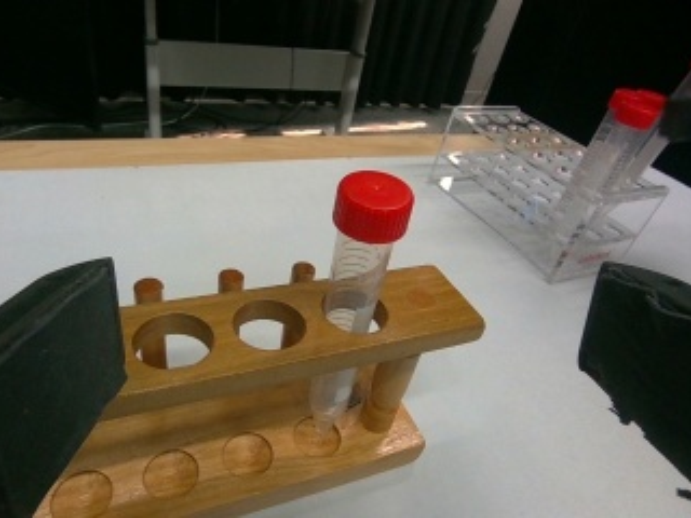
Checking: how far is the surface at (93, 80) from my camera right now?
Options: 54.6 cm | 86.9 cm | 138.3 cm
138.3 cm
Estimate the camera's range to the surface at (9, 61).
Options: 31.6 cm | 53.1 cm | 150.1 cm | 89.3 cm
150.1 cm
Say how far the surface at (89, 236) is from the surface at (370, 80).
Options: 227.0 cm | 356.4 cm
227.0 cm
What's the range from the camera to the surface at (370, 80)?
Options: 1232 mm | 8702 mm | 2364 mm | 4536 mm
2364 mm
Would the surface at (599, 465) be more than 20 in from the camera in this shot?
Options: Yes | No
No
